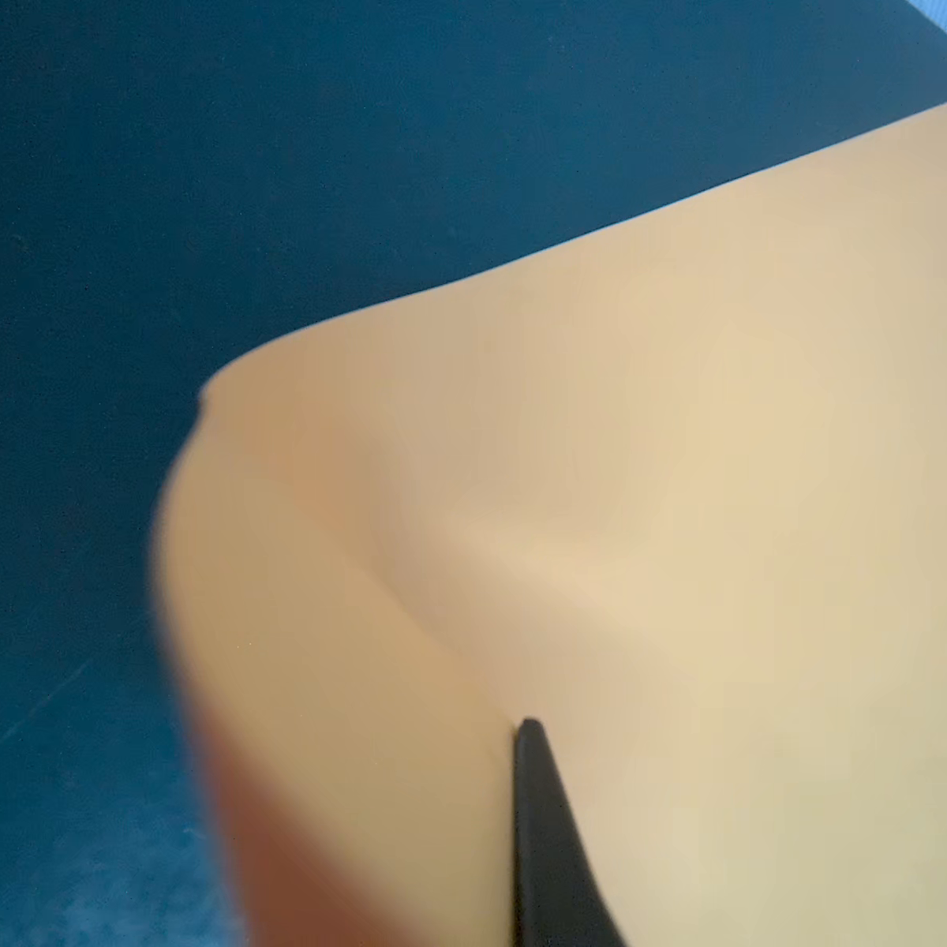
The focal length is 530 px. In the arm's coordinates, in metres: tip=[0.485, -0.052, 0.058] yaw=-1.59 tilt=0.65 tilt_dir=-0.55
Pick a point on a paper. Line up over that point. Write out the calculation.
Paper: pixel (747, 492)
Where the gripper would land: (447, 684)
Gap right in the image ≈ 0.094 m
Gap up in the image ≈ 0.047 m
Image right, in the arm's axes = (cos(yaw), sin(yaw)) = (cos(-1.59), sin(-1.59)) = (-0.019, -1.000)
Image up, in the arm's axes = (-sin(yaw), cos(yaw)) = (1.000, -0.019)
Move = gap right · image right + gap up · image up = 0.094 · (-0.019, -1.000) + 0.047 · (1.000, -0.019) = (0.045, -0.095) m
Goal = tip + move = (0.485, -0.052) + (0.045, -0.095) = (0.530, -0.147) m
Distance to move = √(0.045² + (-0.095)²) = 0.105 m
Lined up before moving (within 0.02 m)? 0.105 ≥ 0.02, so no
